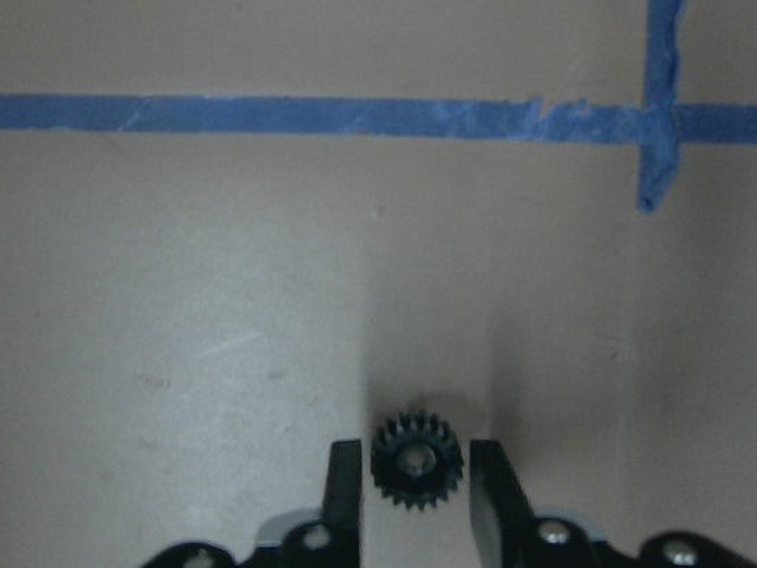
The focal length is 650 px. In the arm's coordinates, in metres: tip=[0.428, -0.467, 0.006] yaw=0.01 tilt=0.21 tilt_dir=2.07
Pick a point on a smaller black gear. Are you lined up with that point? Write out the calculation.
Smaller black gear: at (415, 450)
Spot straight below the gripper: (415, 477)
Error right in the picture ≈ 0.000 m
Error up in the picture ≈ 0.007 m
Picture right, in the arm's axes = (cos(yaw), sin(yaw)) = (cos(0.01), sin(0.01)) = (1.000, 0.010)
Picture up, in the arm's axes = (-sin(yaw), cos(yaw)) = (-0.010, 1.000)
Move = error right × picture right + error up × picture up = 0.000 × (1.000, 0.010) + 0.007 × (-0.010, 1.000) = (0.000, 0.007) m
Goal = tip + move = (0.428, -0.467) + (0.000, 0.007) = (0.428, -0.460) m
Distance to move = √(0.000² + 0.007²) = 0.007 m
Lined up (within 0.02 m)? 0.007 < 0.02, so yes
